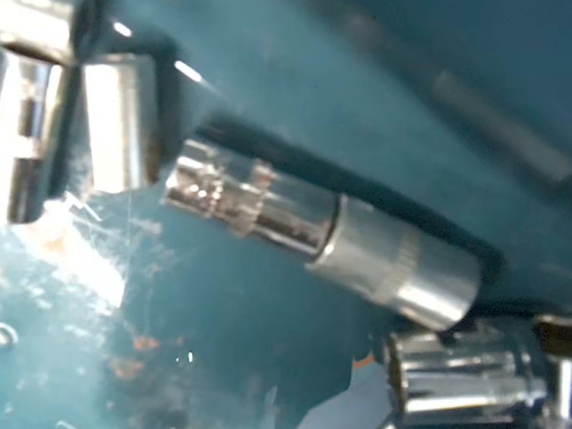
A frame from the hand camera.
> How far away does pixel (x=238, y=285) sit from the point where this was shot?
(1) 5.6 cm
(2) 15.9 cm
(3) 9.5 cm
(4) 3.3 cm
3
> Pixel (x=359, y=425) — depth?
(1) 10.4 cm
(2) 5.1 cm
1
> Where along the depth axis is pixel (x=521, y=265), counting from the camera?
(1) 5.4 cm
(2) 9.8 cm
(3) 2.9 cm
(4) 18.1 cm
2
